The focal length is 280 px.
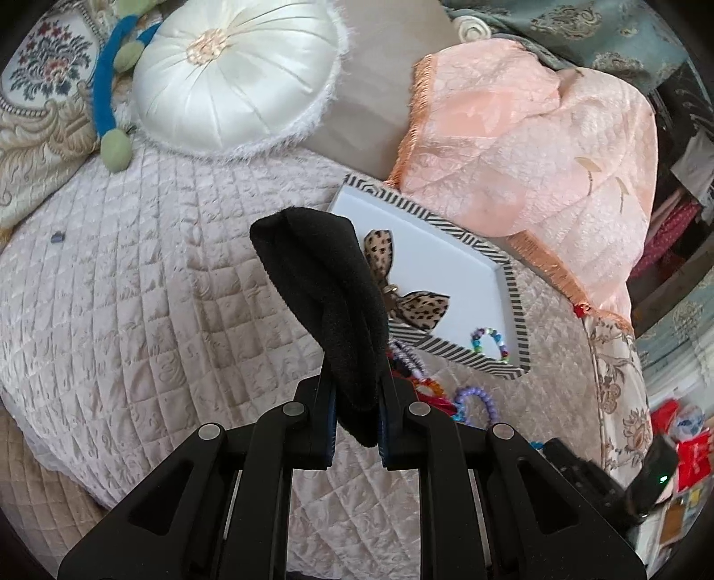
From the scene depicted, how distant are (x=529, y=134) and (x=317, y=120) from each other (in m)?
0.41

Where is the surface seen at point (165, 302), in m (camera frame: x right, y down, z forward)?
(-0.184, 0.009, 0.224)

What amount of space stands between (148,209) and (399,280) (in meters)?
0.35

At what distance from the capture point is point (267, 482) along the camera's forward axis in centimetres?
5.1

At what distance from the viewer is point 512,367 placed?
0.31 metres

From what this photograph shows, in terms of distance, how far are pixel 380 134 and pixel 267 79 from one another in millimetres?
249

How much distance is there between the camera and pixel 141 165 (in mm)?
305

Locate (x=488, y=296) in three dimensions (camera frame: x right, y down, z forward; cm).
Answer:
(22.6, 0.6, 42.1)

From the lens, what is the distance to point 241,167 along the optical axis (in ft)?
1.24

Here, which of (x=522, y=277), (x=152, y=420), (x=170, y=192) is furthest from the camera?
(x=522, y=277)

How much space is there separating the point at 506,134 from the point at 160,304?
0.60m

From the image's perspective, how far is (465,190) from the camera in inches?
18.94

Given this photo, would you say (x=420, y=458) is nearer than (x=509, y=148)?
Yes

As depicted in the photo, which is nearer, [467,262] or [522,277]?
[467,262]

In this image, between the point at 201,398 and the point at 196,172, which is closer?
the point at 201,398

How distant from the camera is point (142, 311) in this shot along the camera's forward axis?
0.21m

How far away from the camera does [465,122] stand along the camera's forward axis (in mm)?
381

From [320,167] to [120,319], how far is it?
16.21 inches

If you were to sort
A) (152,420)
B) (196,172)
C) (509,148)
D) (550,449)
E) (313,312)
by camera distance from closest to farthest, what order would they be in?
(313,312)
(152,420)
(550,449)
(196,172)
(509,148)

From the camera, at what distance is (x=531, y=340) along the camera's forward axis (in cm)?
41.6

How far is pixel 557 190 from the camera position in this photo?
41.3 centimetres

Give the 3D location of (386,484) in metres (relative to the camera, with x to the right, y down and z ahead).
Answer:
(0.030, 0.175, 0.207)

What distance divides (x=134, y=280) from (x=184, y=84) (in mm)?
307
